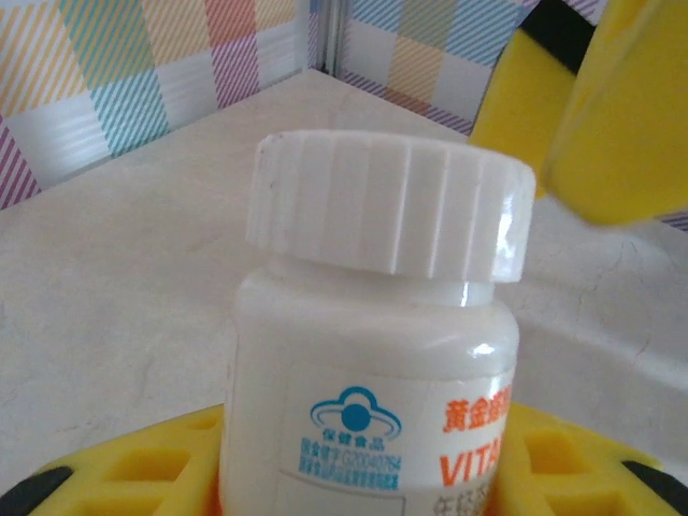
Operator: Next: depth of point 219,435 minus depth of the white vitamin bottle at pixel 366,356. Report lengths in millimetres. Don't use digits.
Robot: Twenty-two millimetres.
Operator: What's the z-distance of point 68,296 from the camera (millimetres)? Don't use digits.
Robot: Three hundred sixty-nine millimetres.
Operator: Which is closer to where the photo was taken from, point 667,450 or point 321,73?
Robot: Point 667,450.
